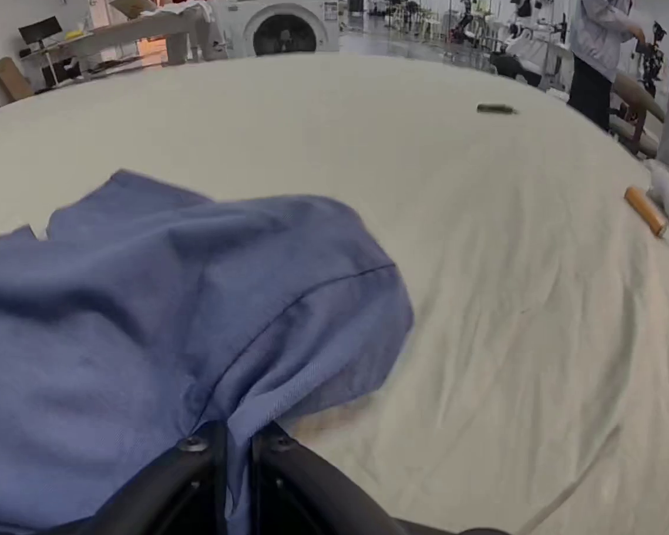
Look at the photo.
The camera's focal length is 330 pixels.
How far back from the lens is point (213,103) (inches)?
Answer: Close to 15.5 in.
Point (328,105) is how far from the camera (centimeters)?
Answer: Estimated at 38.9 cm.
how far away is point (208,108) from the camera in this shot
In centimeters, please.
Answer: Looks like 37.5 cm.
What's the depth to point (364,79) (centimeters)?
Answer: 50.9 cm from the camera.
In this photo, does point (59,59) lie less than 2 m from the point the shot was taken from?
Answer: no
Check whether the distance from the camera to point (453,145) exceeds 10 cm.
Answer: yes
